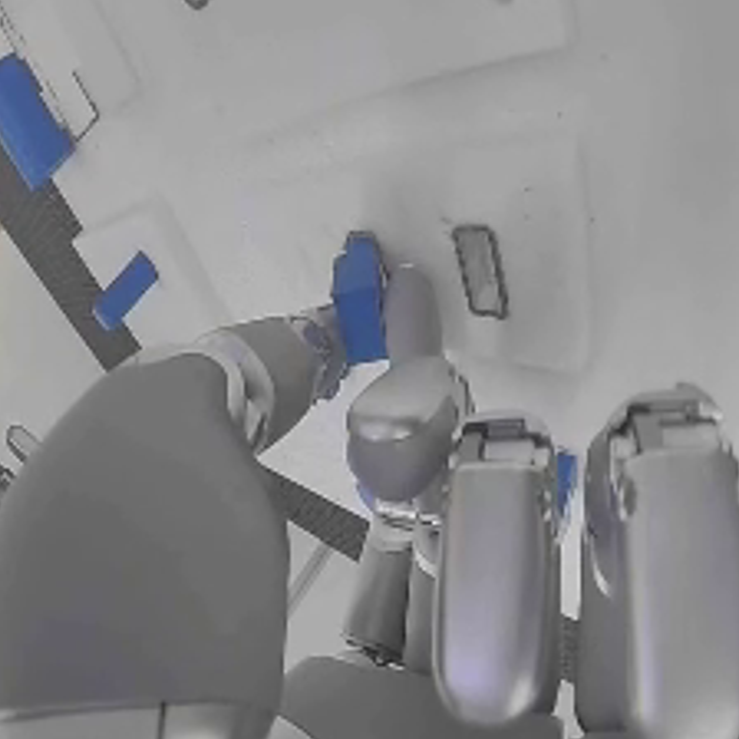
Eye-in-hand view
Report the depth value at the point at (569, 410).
13.1 cm
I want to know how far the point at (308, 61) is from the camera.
9.9 cm
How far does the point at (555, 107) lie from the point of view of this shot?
8.3 cm
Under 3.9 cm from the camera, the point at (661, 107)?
no
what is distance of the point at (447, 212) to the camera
10.7 cm
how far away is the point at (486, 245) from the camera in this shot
10.5 cm
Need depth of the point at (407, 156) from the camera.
10.7 cm
